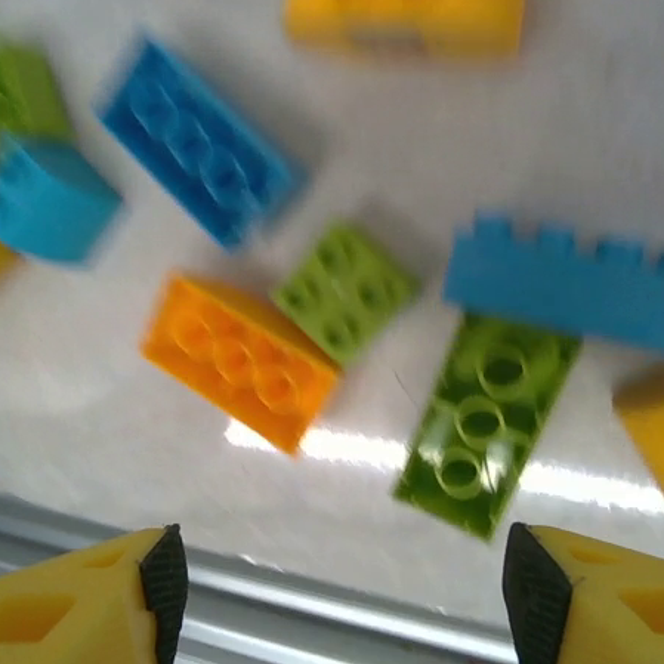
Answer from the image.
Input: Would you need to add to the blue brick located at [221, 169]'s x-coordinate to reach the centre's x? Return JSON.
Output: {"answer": "yes"}
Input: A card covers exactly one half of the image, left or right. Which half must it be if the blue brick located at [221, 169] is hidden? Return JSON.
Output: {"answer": "left"}
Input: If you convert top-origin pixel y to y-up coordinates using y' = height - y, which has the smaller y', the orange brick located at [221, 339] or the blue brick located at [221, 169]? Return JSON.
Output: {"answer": "the orange brick"}
